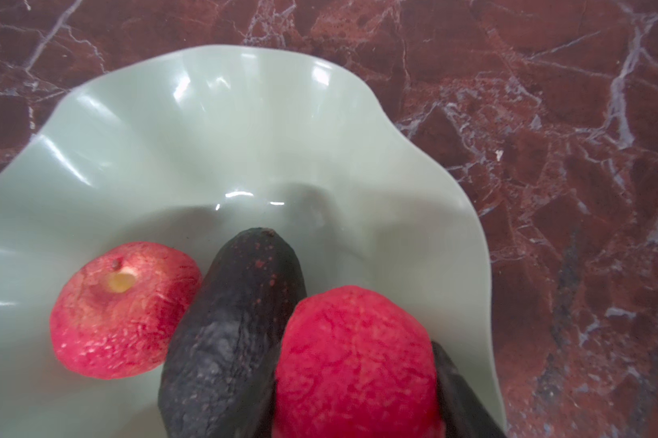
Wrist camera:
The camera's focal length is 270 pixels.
Alignment check: must the fruit bowl @ x=210, y=123 move left or right in the picture to be in line with the fixed gripper?
Options: left | right
right
Determine which of the avocado @ x=231, y=332 and the red apple @ x=353, y=348 is closer to the gripper's fingertips and name it.
Options: the avocado | the red apple
the red apple
Which vertical direction in image space increases the gripper's clearance from the fruit bowl @ x=210, y=123?
Options: down | up
down
When the fruit bowl @ x=210, y=123 is the comparison point, does the red apple @ x=353, y=348 sit farther from the camera or closer to it?
Options: farther | closer
closer
